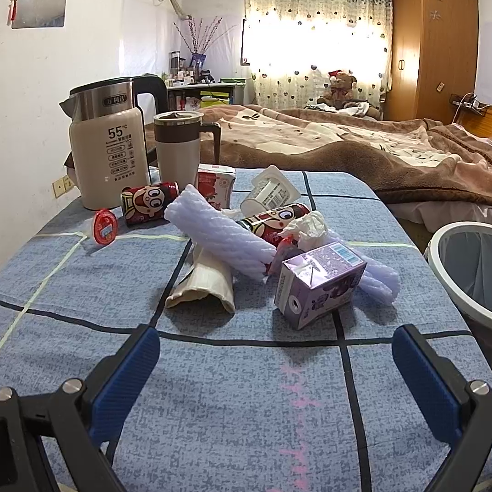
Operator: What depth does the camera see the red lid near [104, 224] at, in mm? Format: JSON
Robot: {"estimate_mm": 314}
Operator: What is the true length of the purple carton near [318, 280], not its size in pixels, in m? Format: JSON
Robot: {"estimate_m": 0.082}
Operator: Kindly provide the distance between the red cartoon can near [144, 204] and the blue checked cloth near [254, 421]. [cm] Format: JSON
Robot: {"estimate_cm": 30.8}
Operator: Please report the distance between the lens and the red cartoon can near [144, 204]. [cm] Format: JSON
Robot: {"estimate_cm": 35.5}
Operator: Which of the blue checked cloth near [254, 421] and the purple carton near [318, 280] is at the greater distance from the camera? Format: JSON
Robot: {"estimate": "purple carton"}
